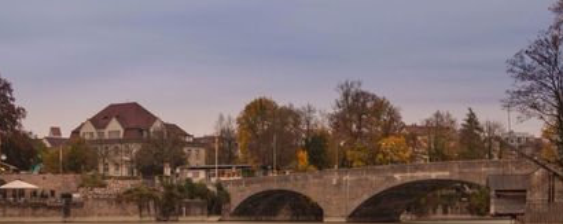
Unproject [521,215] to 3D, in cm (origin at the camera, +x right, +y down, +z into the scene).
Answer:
(1378, 592, 5800)

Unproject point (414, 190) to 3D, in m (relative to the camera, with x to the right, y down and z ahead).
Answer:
(10.38, 6.14, 78.99)

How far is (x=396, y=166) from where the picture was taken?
76022 millimetres

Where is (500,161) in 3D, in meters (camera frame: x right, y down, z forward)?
(13.96, 3.15, 64.35)

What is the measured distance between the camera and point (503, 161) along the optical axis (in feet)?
210

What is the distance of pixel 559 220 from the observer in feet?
176

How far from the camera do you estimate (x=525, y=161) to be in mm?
61643

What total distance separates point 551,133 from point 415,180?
1695cm

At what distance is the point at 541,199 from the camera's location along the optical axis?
195 feet

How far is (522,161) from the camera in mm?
61892

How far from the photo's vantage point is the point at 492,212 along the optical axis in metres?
60.0

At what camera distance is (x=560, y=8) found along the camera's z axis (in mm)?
53811

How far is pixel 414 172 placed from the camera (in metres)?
73.7

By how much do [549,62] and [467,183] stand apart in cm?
1563
